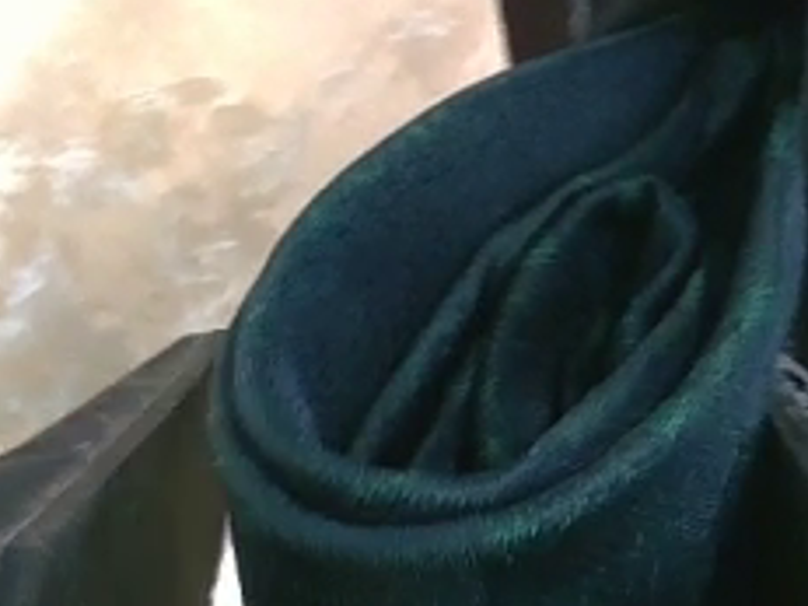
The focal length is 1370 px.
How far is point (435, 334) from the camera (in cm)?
12.6
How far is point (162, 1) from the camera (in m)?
0.34
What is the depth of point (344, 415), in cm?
11.4
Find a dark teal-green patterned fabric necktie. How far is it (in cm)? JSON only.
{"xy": [501, 369], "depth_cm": 12.5}
